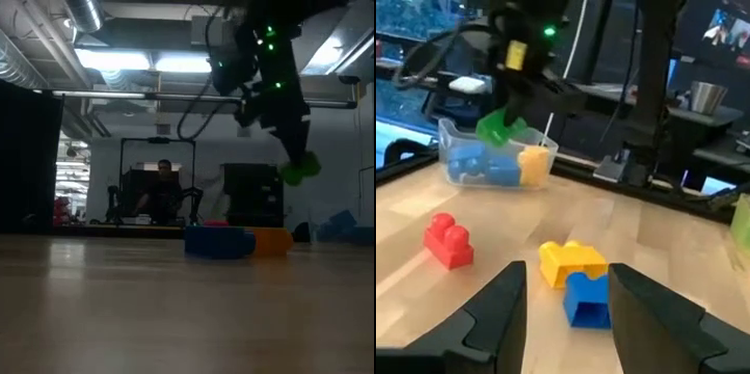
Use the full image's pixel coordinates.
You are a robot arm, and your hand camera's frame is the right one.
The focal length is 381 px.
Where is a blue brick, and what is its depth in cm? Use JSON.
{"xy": [587, 298], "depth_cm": 35.9}
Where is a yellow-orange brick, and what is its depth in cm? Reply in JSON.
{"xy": [571, 260], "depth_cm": 41.5}
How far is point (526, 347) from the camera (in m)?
0.332
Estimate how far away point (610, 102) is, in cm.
109.4
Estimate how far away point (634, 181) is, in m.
0.761
